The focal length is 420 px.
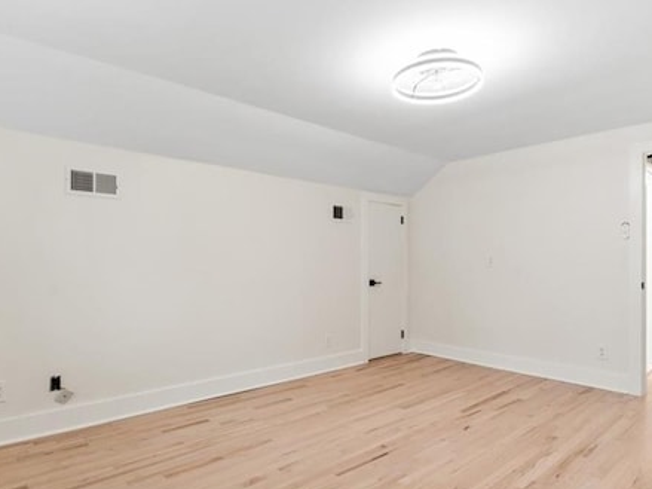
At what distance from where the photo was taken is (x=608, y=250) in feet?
13.6

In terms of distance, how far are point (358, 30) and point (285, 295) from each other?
279cm

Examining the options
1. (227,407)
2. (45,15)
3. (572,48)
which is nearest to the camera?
(45,15)

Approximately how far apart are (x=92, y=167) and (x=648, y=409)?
4859 millimetres

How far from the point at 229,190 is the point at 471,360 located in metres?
3.43

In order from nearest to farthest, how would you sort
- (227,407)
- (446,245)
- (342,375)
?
1. (227,407)
2. (342,375)
3. (446,245)

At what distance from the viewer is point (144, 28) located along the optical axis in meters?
2.27

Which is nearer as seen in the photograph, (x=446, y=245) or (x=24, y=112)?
(x=24, y=112)

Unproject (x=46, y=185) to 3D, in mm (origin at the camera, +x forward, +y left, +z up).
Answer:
(3029, 2025, 428)

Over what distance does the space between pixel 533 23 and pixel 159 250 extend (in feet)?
10.0

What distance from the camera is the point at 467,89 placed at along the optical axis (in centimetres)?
271

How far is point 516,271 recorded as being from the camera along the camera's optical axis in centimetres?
479

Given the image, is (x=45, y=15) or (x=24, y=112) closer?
(x=45, y=15)

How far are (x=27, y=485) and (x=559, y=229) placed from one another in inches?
191

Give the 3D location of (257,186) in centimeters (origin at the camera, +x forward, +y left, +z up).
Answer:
(427, 69, 58)

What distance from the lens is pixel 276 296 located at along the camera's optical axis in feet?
14.3

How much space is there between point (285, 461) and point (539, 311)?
130 inches

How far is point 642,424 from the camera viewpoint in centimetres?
319

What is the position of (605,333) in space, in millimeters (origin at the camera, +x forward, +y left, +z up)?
(4126, -2680, -861)

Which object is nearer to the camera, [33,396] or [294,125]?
[33,396]

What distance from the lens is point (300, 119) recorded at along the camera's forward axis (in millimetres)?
3745

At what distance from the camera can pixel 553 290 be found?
4.49m

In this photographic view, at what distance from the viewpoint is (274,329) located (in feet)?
14.2
